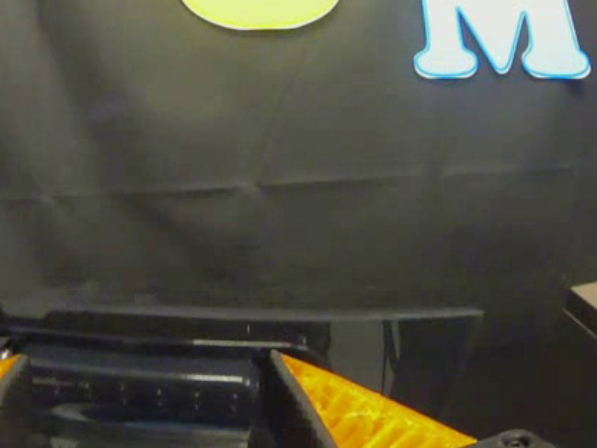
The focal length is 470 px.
point (68, 216) z distance from camera (millimeters):
671
point (248, 239) to point (304, 186) dist (millimeters):
134
range to point (248, 239) (millimeters):
768
distance from camera to point (358, 163) (millimeters):
763
